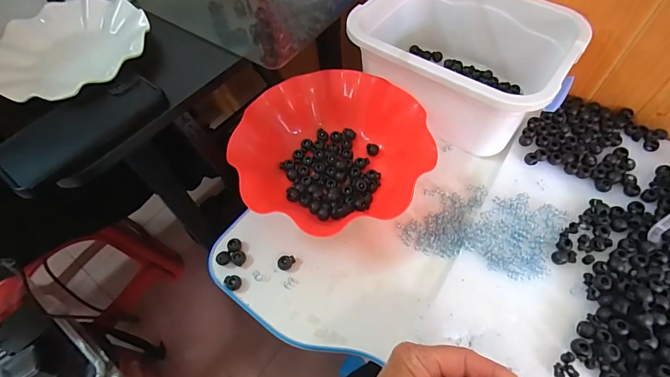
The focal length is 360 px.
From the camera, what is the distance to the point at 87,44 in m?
0.473

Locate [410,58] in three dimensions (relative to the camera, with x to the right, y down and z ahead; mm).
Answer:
(83, -144, 399)

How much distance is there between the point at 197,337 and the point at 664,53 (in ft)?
3.550

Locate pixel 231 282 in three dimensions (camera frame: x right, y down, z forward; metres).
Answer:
(-0.109, 0.099, 0.391)

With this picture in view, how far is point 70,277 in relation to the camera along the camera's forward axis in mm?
1149

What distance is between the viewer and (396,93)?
45.2 centimetres

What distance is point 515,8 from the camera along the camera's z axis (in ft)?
1.487

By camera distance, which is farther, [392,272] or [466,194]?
[466,194]

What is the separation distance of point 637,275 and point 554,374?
0.445 ft

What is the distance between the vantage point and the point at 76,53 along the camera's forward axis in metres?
0.469

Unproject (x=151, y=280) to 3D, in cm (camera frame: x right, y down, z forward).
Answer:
(-50.2, 25.2, 101.5)

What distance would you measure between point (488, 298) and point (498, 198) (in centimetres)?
11.7

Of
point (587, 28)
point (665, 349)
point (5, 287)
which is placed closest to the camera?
point (665, 349)

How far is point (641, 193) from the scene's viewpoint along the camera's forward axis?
0.410m

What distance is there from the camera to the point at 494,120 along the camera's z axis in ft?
1.344

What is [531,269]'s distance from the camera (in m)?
0.373

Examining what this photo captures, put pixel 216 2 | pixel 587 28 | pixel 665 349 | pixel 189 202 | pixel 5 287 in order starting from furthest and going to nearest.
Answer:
pixel 5 287 → pixel 189 202 → pixel 216 2 → pixel 587 28 → pixel 665 349

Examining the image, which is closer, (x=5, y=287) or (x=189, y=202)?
(x=189, y=202)

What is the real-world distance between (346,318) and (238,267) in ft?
0.433

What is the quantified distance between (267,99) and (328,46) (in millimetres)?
216

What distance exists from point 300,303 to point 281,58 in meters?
0.277

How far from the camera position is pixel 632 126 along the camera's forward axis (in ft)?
1.514

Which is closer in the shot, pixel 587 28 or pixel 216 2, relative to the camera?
pixel 587 28
